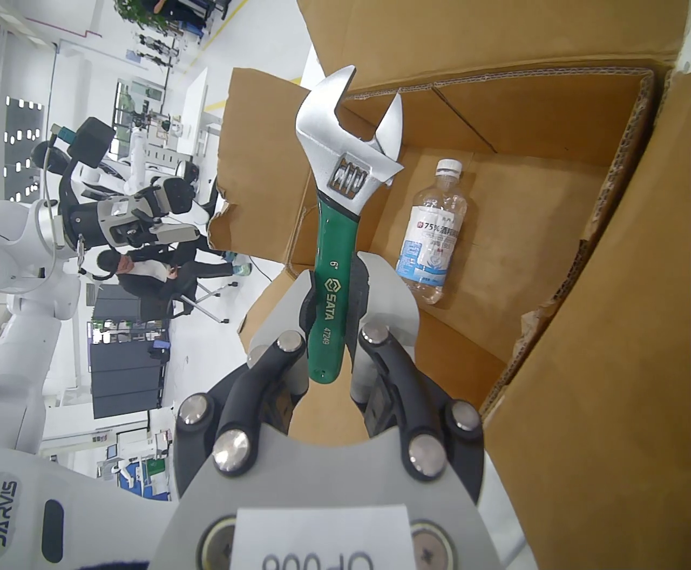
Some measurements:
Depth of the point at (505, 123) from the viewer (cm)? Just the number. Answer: 22.3
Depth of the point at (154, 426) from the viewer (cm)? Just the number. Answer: 447.7
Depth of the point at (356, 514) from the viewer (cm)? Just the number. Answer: 4.7
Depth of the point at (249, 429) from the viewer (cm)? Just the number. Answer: 6.0
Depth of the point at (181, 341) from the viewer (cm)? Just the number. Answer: 408.2
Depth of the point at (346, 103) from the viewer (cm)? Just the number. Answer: 30.7
